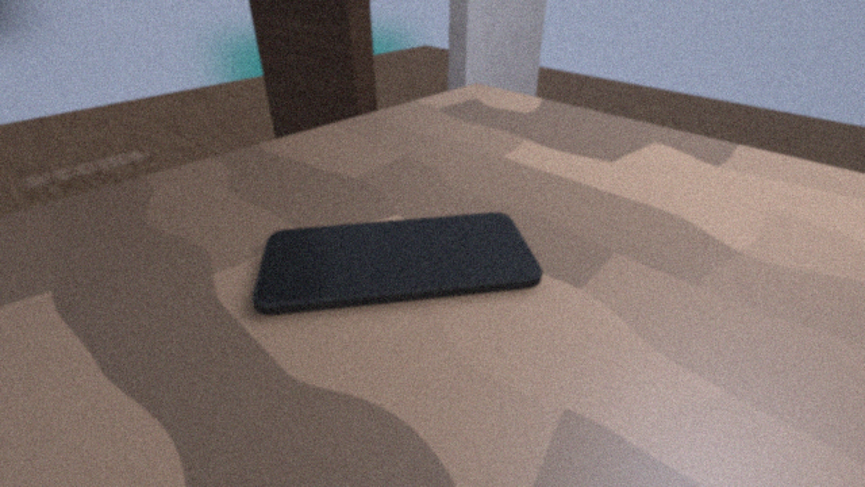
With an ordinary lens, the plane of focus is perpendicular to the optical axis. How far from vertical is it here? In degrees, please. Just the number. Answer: 33
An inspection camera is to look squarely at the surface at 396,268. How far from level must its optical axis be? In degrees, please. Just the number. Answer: 90
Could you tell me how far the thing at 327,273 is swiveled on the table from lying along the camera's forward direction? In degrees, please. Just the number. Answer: 81
